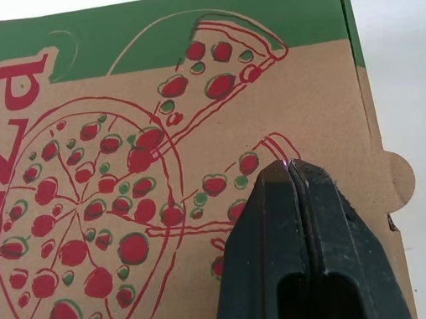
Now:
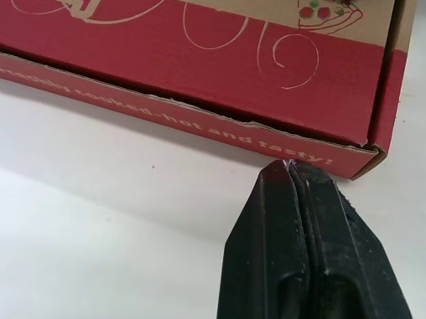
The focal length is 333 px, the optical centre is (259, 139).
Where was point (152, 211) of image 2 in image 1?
out of view
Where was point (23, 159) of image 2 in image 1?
out of view
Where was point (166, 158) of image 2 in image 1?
out of view
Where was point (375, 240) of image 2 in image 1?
on the gripper
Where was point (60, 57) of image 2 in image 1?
out of view
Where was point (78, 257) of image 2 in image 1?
out of view
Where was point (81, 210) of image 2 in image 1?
out of view
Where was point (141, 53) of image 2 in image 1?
out of view
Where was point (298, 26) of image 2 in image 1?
out of view
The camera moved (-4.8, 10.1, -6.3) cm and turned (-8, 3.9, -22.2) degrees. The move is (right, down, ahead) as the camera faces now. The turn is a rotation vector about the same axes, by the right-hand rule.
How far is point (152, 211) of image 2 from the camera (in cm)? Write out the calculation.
In image 1: out of view, so can't triangulate
Estimated depth ≈ 16.0 cm
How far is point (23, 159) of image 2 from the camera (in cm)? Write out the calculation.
In image 1: out of view, so can't triangulate
Estimated depth ≈ 17.1 cm
